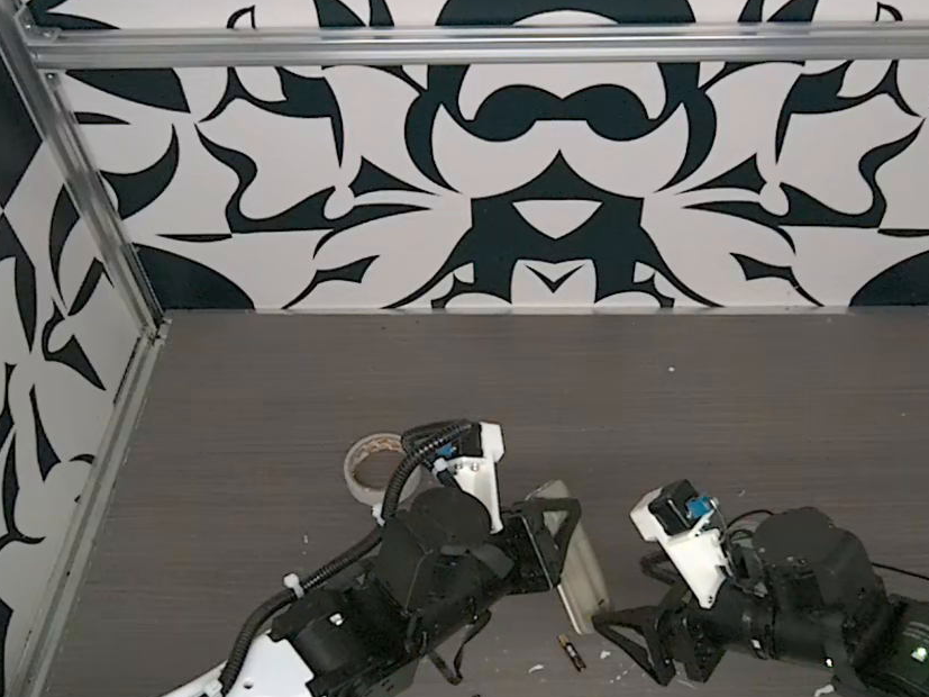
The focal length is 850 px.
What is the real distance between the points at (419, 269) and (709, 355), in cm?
44.1
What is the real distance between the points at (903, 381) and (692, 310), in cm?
30.9
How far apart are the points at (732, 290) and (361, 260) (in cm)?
54.1
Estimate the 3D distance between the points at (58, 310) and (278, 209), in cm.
29.9
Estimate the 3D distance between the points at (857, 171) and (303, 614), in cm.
90.9
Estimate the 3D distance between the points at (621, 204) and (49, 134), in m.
0.709
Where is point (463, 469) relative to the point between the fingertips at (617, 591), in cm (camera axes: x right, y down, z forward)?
-13.0, -11.1, -6.0
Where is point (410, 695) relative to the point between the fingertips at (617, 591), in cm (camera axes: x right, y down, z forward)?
-16.0, 3.8, -15.1
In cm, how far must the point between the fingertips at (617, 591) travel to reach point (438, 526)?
24.0
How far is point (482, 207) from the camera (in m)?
1.141
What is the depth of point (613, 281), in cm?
123.2
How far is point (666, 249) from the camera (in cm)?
119.3
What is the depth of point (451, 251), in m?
1.191
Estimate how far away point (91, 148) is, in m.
1.056
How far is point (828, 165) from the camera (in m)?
1.103
